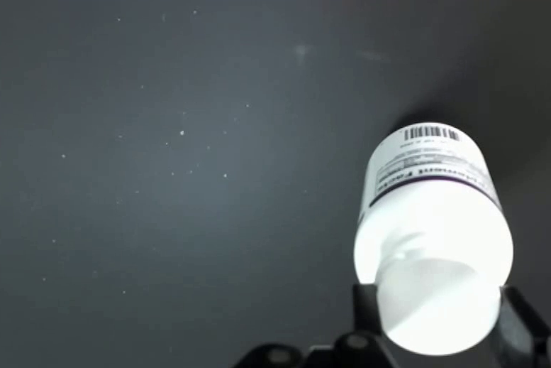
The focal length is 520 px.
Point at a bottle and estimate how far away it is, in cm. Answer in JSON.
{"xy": [432, 227], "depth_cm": 16.3}
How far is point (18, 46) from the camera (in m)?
0.254
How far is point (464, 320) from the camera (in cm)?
16.2
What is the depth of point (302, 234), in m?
0.292
